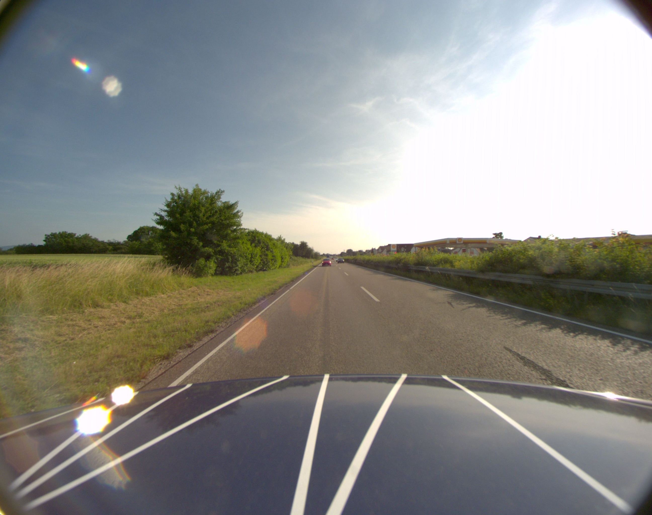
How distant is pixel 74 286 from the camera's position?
685 centimetres

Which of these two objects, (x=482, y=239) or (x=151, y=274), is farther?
(x=482, y=239)

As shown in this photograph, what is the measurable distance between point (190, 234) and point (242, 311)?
11.4m

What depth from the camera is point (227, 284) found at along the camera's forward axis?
46.9ft

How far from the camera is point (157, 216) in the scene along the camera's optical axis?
16389 mm

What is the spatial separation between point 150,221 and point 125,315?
11.5 metres

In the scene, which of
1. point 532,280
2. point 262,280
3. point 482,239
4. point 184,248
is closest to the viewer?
point 532,280

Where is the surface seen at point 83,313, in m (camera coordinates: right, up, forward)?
(-6.78, -1.49, 6.37)

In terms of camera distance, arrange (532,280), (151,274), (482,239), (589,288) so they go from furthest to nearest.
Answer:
(482,239) > (151,274) > (532,280) > (589,288)

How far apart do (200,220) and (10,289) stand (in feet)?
42.0

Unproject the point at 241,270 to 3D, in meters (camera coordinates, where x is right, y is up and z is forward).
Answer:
(-6.73, -0.81, 17.99)

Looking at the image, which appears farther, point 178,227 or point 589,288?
point 178,227

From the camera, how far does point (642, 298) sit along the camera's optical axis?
4775 millimetres

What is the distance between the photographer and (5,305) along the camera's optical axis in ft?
18.7

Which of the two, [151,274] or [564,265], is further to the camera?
[151,274]

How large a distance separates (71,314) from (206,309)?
326 cm

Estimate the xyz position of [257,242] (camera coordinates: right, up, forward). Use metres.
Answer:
(-7.40, 1.90, 24.45)

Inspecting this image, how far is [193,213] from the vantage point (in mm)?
17271

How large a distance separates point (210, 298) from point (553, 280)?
1246cm

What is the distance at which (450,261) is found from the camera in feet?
48.6

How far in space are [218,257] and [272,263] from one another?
9989 millimetres

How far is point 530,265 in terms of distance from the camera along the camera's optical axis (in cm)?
792

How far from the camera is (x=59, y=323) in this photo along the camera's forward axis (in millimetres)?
5755
